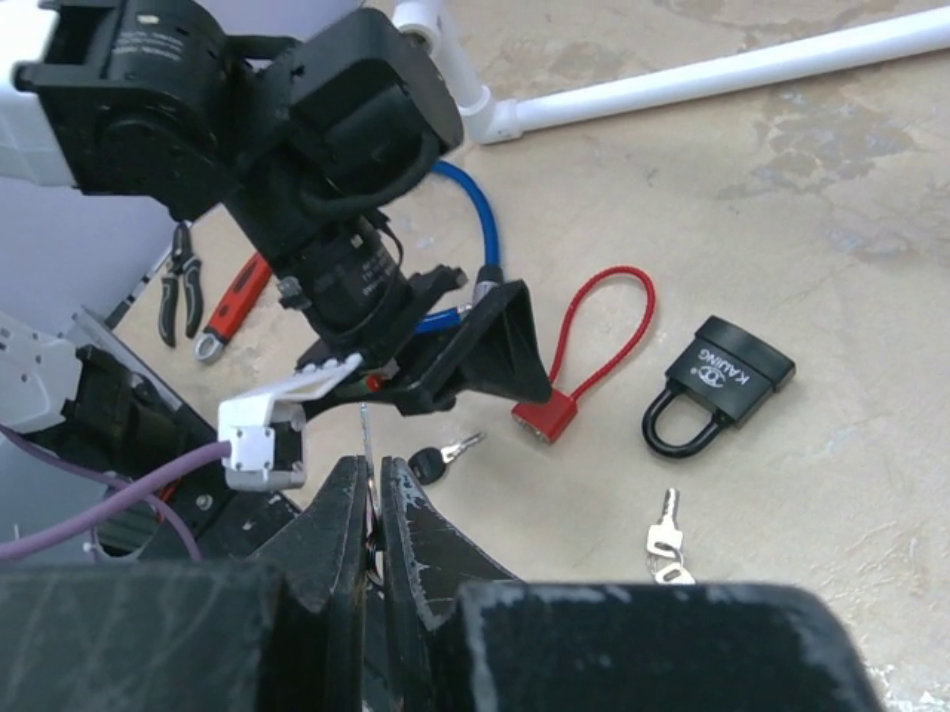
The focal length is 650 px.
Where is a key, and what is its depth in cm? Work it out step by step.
Pixel: (662, 533)
Edge pixels: (662, 555), (673, 489)
Apparent size = sqrt((673 - 662)^2 + (555 - 489)^2) = 67 px
True size: about 4.0 cm
Distance from the camera = focal length * true size / apparent size = 650 * 4.0 / 67 = 38.8 cm
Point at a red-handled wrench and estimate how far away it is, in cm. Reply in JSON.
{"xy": [244, 292], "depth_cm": 64.7}
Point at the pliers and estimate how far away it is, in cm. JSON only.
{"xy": [181, 270], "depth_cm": 73.2}
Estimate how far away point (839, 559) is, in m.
0.337
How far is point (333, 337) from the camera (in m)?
0.324
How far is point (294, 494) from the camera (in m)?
0.526
